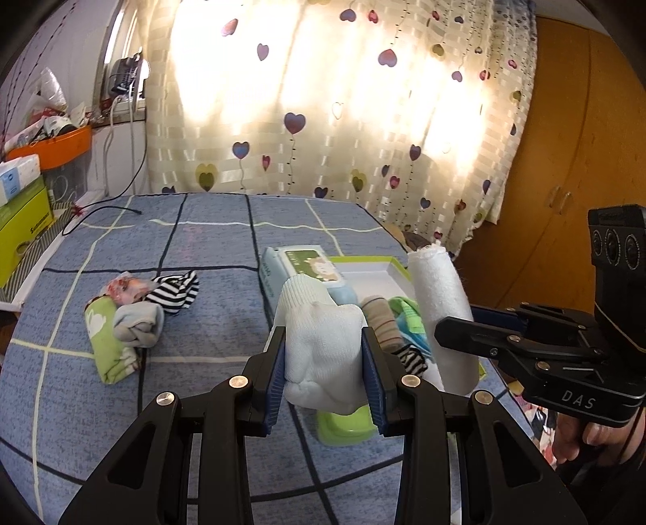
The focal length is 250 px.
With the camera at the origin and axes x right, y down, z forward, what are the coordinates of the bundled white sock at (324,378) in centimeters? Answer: (0.1, 4.7, 10.2)
